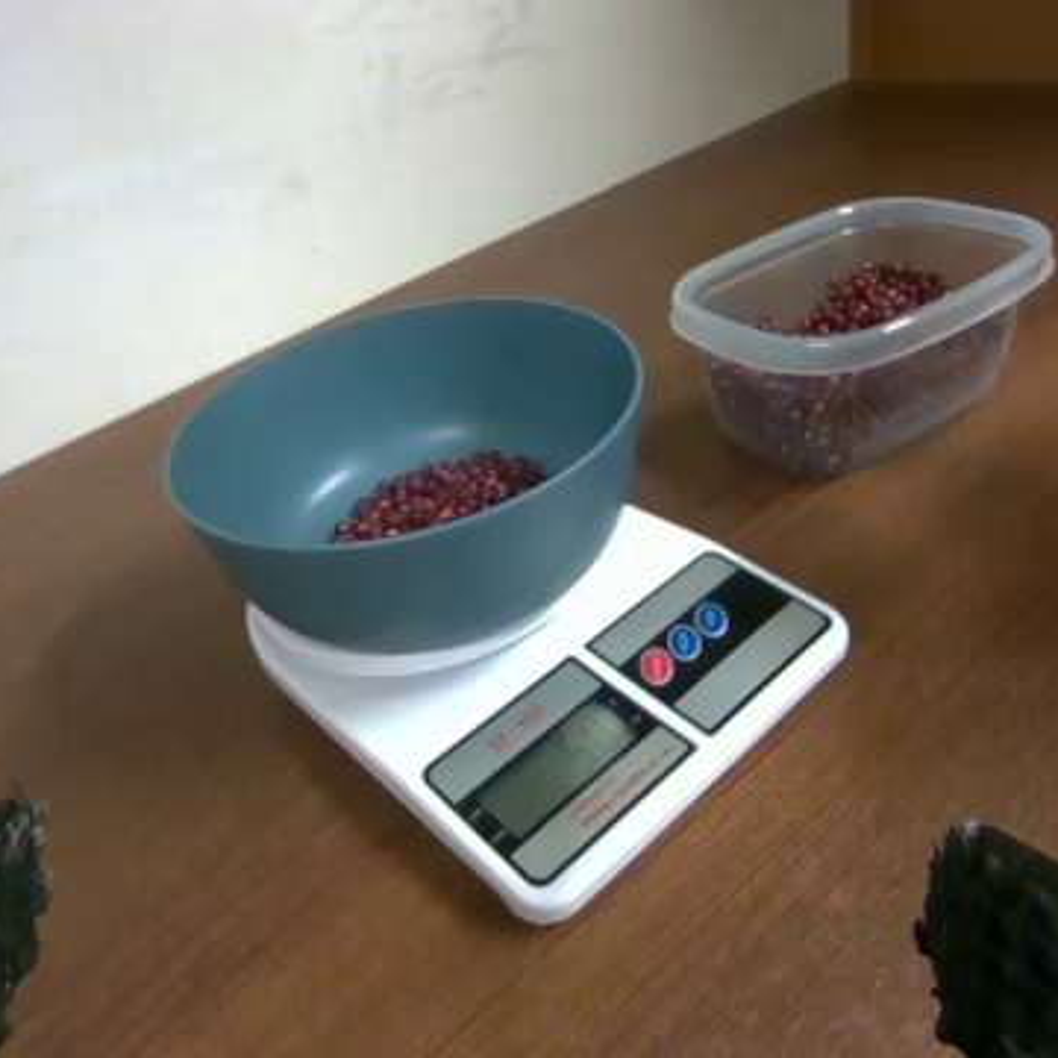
the container at (824, 401) real width ... 0.160m
direct distance the container at (824, 401)–the white scale at (548, 736) ... 0.187m
farther of the white scale and the container at (824, 401) ... The container
